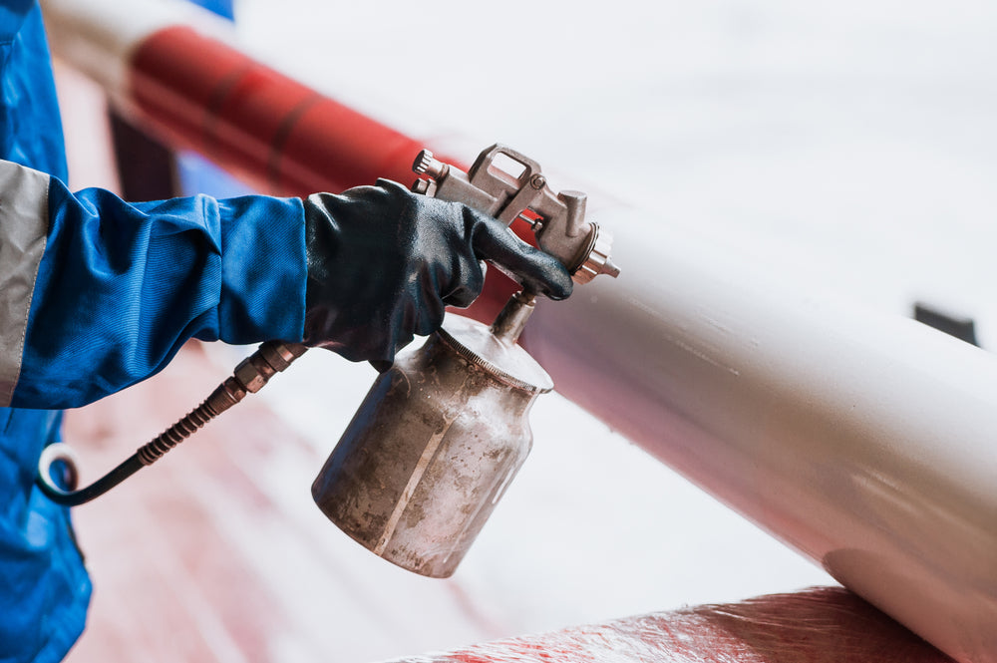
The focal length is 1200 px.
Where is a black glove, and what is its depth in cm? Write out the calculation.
Location: (404, 267)
Edge pixels: (308, 279), (555, 259)
Span in pixels = sqrt((555 - 308)^2 + (279 - 259)^2) = 248 px
True span ≈ 17.3 cm
Depth = focal length * true span / span in pixels = 1200 * 17.3 / 248 = 83.7 cm
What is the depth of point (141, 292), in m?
0.81
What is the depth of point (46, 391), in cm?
80.4
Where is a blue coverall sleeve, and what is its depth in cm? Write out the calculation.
Location: (155, 287)
Edge pixels: (25, 333), (302, 235)
Span in pixels = sqrt((302 - 25)^2 + (333 - 235)^2) = 294 px
True span ≈ 19.9 cm
Depth = focal length * true span / span in pixels = 1200 * 19.9 / 294 = 81.2 cm
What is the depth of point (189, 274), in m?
0.82
